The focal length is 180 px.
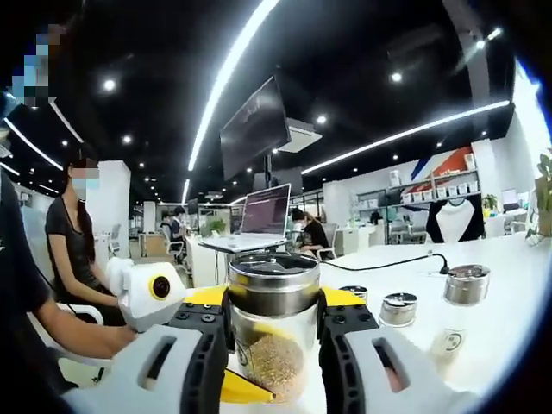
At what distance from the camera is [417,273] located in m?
0.398

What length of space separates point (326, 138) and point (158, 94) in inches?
142.42

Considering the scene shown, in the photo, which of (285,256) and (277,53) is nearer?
(285,256)

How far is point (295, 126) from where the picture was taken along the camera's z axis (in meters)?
2.898

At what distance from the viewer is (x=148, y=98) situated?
6.757 feet

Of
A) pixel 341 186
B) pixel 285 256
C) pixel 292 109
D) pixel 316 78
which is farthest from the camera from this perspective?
pixel 341 186

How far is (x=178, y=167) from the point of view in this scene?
4.768 m

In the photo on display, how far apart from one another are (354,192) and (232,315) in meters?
5.657

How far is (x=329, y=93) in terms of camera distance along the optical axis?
249.4 cm

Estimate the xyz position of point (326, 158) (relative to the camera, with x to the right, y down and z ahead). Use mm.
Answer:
(1473, -1377, 4888)

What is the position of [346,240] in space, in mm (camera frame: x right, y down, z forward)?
(1373, 638, 3253)

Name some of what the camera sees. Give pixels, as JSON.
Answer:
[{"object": "black cable", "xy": [381, 266]}, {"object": "seated person", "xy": [73, 233]}]

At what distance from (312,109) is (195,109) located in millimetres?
2105

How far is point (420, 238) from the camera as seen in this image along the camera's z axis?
2910 mm

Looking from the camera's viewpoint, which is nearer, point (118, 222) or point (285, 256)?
point (285, 256)

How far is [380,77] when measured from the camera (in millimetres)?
1890

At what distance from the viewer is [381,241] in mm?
3606

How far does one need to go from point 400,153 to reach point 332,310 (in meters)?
5.766
